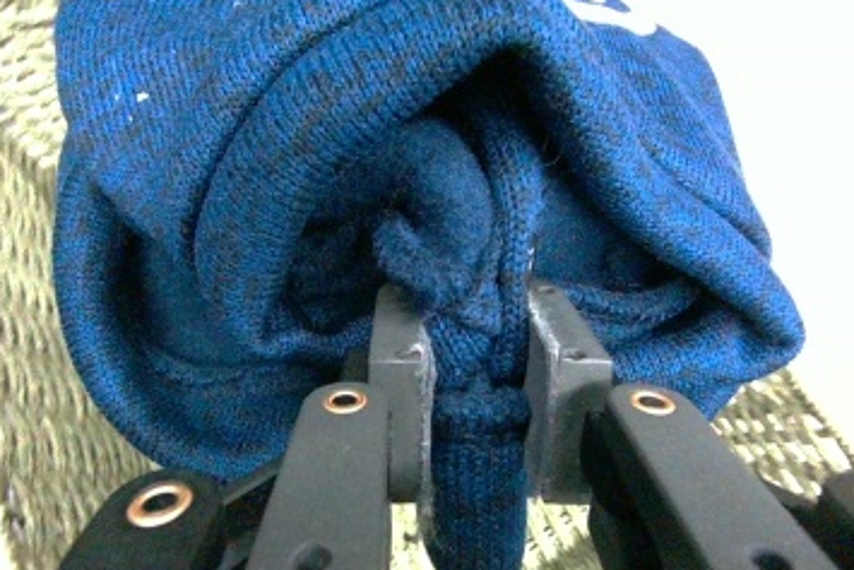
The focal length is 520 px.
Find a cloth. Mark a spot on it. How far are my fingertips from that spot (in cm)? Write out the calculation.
Where the fingertips would meet: pixel (465, 321), depth ≈ 11.4 cm
Cloth: pixel (330, 147), depth ≈ 7.5 cm
Forward = object depth − fingertip depth = 7.5 − 11.4 = -3.9 cm
Right of the fingertips ≈ -2.3 cm
Down from the fingertips ≈ -2.7 cm
Distance = √(forward² + right² + down²) = √((-3.9)² + (-2.3)² + (-2.7)²) = 5.3 cm
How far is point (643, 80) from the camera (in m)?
0.106
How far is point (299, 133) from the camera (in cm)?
7.4
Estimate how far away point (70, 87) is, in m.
0.092
